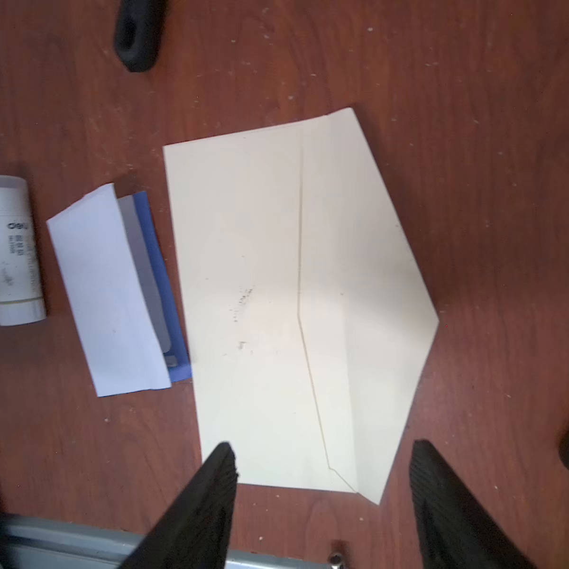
[request] What lateral direction should the gripper take to approach the letter near x=108, y=295?
A) left B) right
[reply] A)
[request] which way does the letter near x=108, y=295 need to move to get to the white glue stick near x=8, y=251? left or right?
A) left B) right
[reply] A)
[request] Seen from the wrist camera, is moving the cream envelope near x=296, y=306 toward the letter near x=108, y=295 a move to the right or to the left?
A) left B) right
[reply] A)
